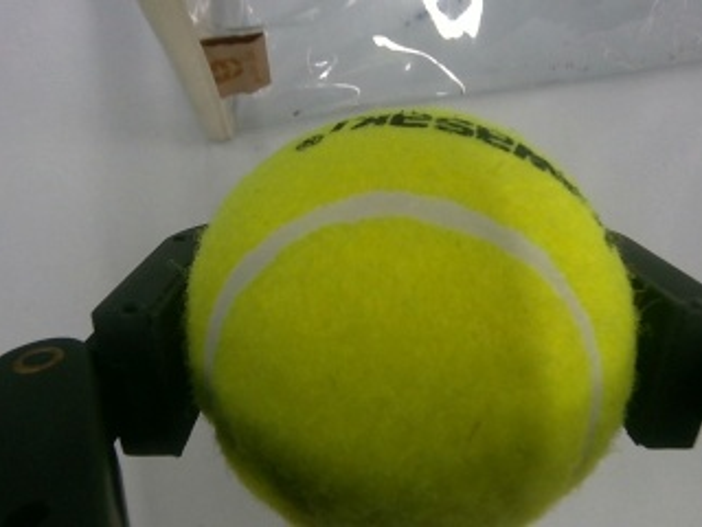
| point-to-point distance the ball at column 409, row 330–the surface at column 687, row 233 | 17.0 centimetres. |
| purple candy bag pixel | Not in the image. |
